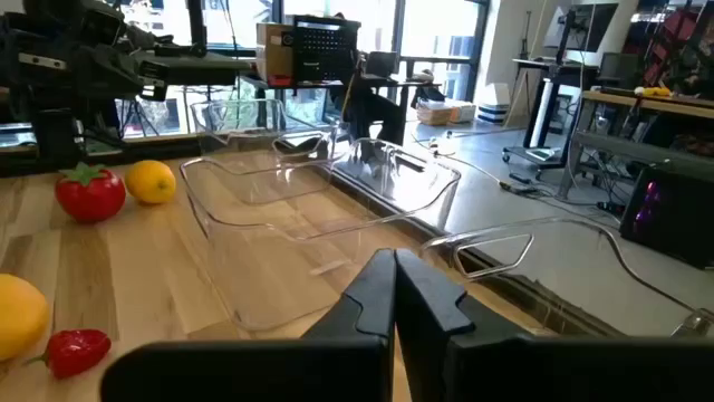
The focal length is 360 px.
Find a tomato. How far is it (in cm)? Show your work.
Pixel: (90, 193)
Opposite edges: (71, 215), (106, 170)
Size in pixels = √((106 − 71)² + (215 − 170)²) = 57 px
Real size ≈ 6.4 cm
Depth = focal length × real size ÷ size in pixels = 360 × 6.4 ÷ 57 = 40.4 cm
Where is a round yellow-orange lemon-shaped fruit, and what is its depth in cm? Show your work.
Pixel: (23, 303)
Opposite edges: (24, 280), (24, 351)
Size in pixels = 351 − 280 = 71 px
Real size ≈ 5.0 cm
Depth = focal length × real size ÷ size in pixels = 360 × 5.0 ÷ 71 = 25.4 cm
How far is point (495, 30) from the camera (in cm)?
534.6
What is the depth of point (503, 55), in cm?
555.2
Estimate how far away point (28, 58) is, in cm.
40.2
